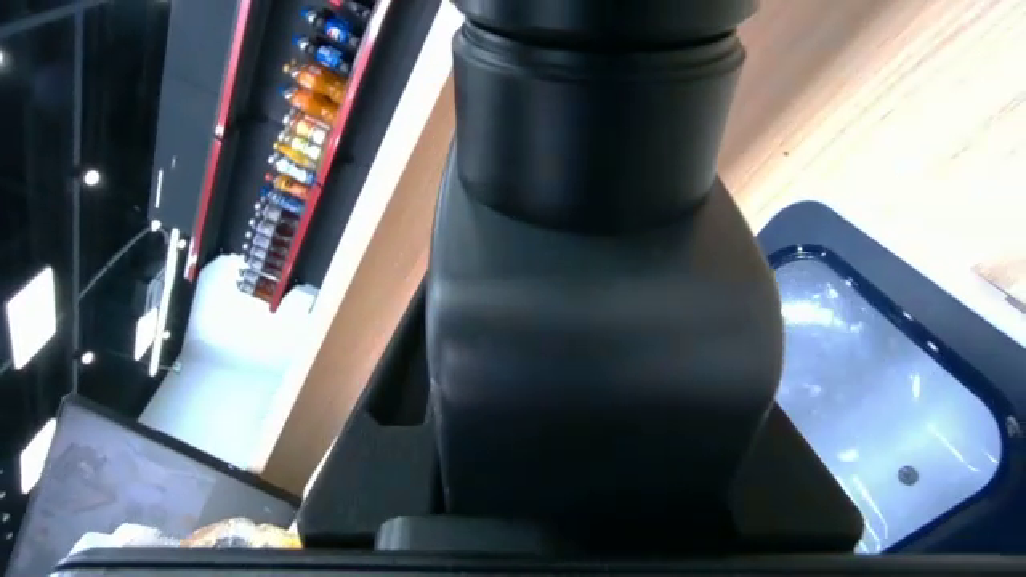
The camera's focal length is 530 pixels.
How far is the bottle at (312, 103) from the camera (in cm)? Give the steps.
Physical size: about 21.9 cm
Opposite edges: (281, 89), (336, 114)
Size in pixels = sqrt((336 - 281)^2 + (114 - 89)^2) = 60 px
Depth = focal length * physical size / size in pixels = 530 * 21.9 / 60 = 193.4 cm
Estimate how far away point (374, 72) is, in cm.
182.7
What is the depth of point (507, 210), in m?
0.06
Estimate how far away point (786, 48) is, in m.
0.29
